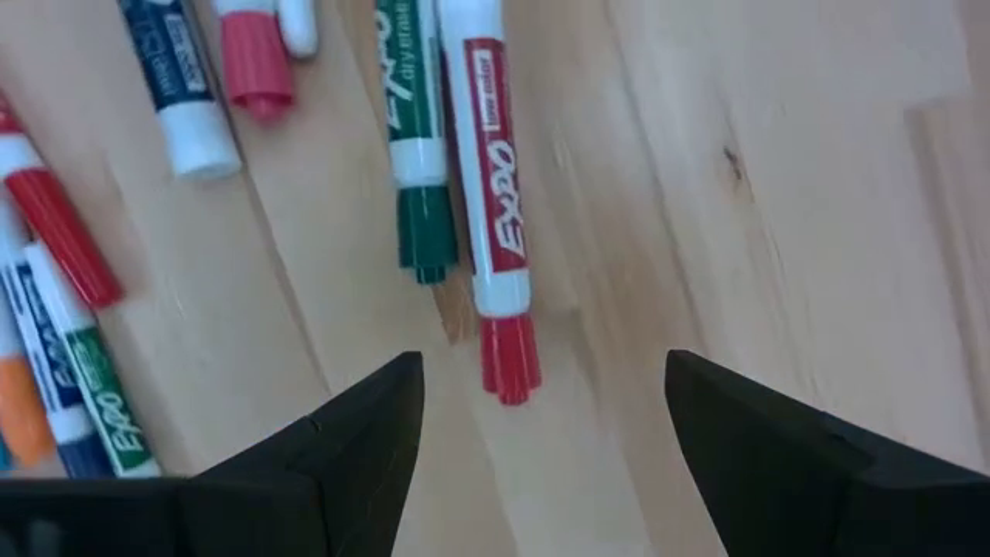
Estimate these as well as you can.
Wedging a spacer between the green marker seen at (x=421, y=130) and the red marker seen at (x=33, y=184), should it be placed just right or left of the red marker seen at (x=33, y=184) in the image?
Right
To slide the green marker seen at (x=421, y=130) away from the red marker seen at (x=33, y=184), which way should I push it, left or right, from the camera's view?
Right
